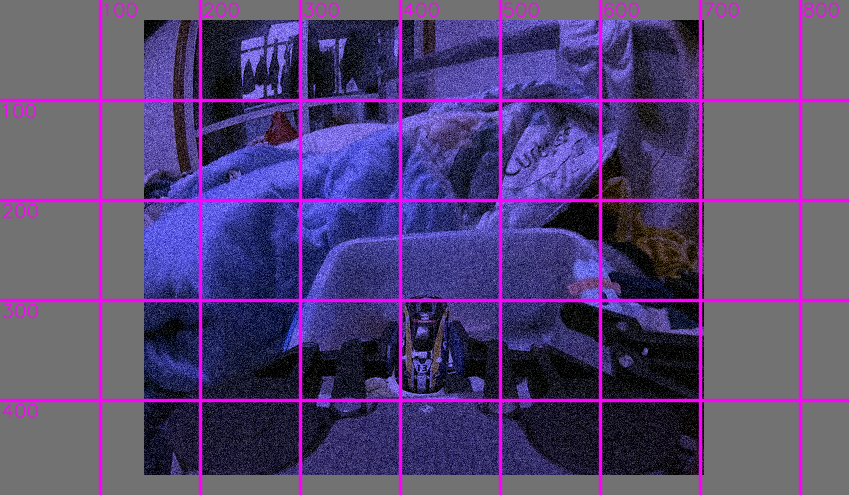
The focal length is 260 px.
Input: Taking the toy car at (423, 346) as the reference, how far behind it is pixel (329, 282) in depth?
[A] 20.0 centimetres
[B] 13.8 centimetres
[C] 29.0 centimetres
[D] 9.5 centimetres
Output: D
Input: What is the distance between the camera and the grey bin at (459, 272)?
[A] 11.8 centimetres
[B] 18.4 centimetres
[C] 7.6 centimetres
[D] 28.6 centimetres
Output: D
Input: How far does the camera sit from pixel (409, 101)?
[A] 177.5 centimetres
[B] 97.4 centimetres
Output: B
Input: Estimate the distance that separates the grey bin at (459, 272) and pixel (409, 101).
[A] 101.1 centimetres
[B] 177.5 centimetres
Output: A
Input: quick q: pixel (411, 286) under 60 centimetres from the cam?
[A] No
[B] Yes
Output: B
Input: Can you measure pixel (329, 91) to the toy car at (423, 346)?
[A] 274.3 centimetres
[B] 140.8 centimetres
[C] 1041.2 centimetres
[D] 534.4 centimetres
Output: A
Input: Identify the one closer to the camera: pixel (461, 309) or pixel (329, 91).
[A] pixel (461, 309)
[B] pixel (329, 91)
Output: A
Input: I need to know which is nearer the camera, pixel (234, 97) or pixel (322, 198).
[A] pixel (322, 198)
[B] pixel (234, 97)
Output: A
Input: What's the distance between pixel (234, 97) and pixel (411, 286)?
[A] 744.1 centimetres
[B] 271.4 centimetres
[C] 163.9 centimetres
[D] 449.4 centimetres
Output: B
